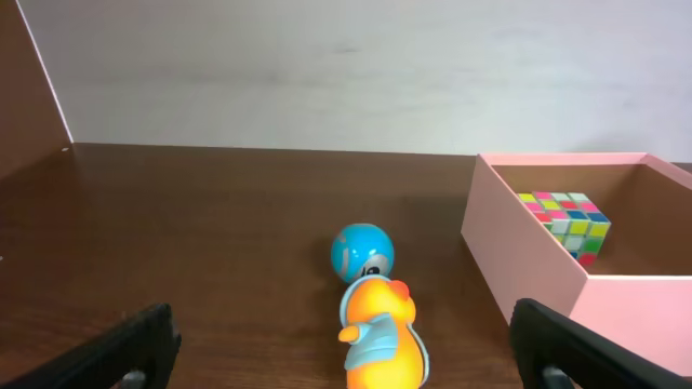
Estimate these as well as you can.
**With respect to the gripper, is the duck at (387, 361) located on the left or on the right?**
right

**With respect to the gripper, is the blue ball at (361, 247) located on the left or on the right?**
right

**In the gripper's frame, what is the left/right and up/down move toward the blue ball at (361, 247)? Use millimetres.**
right: 13 millimetres, then down: 108 millimetres

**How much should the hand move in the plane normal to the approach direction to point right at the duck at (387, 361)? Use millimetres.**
right: 26 millimetres, then down: 120 millimetres

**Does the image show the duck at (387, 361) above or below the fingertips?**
below

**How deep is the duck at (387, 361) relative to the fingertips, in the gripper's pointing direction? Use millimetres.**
approximately 82 millimetres

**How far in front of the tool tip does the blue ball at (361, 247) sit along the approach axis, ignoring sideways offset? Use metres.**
approximately 0.191 metres

